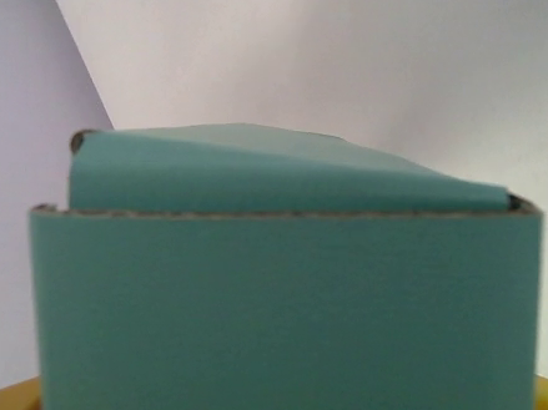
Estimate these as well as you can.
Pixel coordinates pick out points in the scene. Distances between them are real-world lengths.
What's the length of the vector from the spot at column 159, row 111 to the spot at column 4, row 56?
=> 30.8 cm.
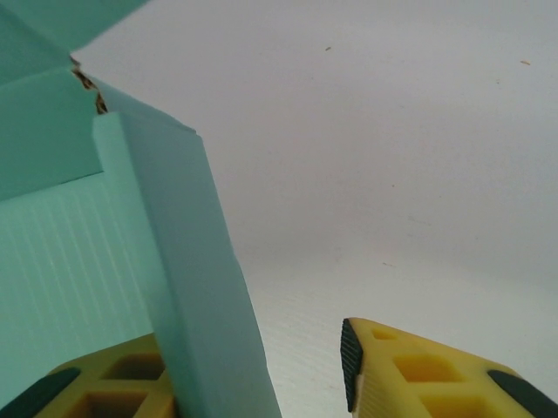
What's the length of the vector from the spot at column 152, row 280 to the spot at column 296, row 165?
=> 19.0 cm.
